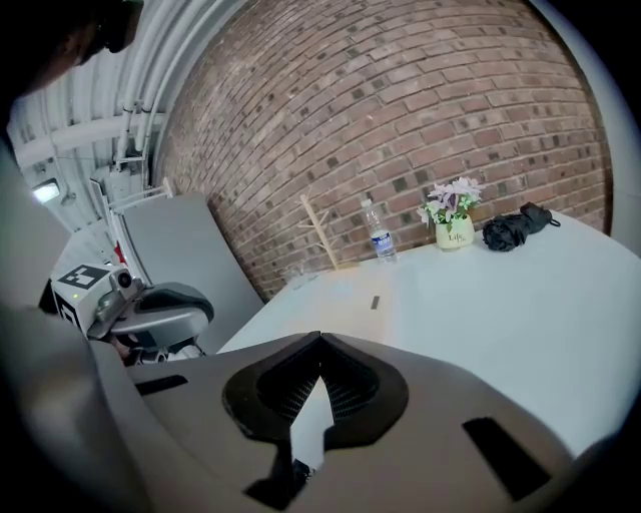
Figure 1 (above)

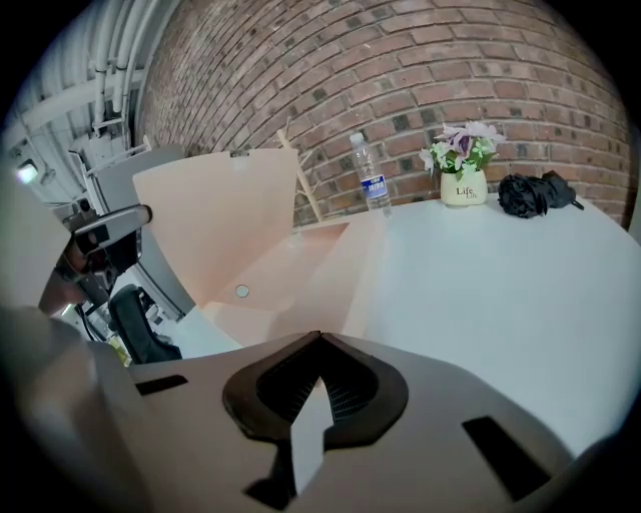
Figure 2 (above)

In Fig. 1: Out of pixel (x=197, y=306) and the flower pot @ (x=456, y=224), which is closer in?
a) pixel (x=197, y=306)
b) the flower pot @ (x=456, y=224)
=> a
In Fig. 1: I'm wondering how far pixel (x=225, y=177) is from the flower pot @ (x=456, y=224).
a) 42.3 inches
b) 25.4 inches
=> a
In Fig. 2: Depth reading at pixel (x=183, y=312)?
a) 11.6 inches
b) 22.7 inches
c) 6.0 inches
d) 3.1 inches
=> b
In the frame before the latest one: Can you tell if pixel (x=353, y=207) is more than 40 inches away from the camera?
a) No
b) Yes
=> a
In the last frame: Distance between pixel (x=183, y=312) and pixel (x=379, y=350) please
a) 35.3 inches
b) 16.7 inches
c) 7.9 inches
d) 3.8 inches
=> a
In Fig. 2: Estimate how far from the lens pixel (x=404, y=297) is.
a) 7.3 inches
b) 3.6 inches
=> a
